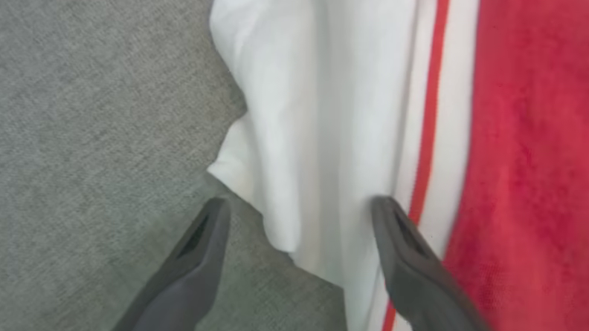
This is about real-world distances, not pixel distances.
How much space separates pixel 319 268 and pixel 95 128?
3.40 inches

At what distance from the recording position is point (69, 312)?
10.6 centimetres

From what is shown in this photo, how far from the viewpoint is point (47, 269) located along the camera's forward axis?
0.106 metres

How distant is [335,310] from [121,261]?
73mm

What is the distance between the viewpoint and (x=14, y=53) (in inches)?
4.42

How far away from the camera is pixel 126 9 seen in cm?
12.1

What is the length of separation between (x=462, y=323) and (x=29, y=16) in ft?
0.487

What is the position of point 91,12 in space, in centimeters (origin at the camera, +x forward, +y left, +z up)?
(11.9, 6.7, 5.0)

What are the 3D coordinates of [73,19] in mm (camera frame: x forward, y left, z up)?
(117, 72, 48)

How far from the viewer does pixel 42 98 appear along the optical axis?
0.112 m

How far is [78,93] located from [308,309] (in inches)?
4.08

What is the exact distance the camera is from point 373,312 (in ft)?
0.361

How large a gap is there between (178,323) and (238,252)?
5.1cm

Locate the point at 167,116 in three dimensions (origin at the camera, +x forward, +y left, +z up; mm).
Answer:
(119, 42, 16)

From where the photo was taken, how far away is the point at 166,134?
0.118 m

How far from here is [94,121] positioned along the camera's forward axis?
0.114 meters

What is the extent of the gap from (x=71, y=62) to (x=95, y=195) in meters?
0.044

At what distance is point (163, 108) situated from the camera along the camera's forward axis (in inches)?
4.67
